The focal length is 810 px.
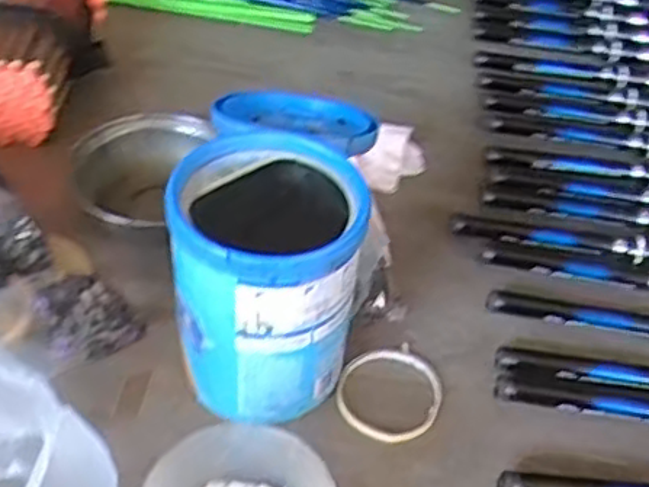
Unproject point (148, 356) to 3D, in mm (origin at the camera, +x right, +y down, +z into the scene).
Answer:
(-136, 88, 639)

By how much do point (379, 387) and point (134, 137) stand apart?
0.33 metres

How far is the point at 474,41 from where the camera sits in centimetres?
100.0

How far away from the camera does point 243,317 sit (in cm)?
52.0

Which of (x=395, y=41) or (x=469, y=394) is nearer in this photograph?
(x=469, y=394)

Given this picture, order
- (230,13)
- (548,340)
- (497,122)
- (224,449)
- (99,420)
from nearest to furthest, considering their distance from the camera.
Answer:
1. (224,449)
2. (99,420)
3. (548,340)
4. (497,122)
5. (230,13)

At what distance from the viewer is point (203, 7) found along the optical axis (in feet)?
3.21

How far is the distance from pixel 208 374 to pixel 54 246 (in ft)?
0.69

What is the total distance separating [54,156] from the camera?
0.80m

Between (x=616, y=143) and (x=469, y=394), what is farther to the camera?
(x=616, y=143)

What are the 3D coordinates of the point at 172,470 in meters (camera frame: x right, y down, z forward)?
(-0.094, 0.140, 0.508)

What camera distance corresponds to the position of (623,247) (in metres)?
0.75

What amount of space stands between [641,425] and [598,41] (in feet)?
1.91

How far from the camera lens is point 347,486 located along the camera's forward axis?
22.29 inches

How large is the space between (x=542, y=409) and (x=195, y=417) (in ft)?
0.86

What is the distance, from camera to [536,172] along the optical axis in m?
0.83

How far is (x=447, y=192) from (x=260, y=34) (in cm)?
32.8

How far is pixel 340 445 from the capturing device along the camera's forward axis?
594 millimetres

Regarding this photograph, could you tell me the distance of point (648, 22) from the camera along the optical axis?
1.09m

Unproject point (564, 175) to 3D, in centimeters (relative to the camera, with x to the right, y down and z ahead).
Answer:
(24.7, -7.0, 82.8)

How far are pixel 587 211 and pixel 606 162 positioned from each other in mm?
95

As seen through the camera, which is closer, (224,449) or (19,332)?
(224,449)

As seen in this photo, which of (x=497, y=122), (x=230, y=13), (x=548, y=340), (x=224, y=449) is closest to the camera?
(x=224, y=449)
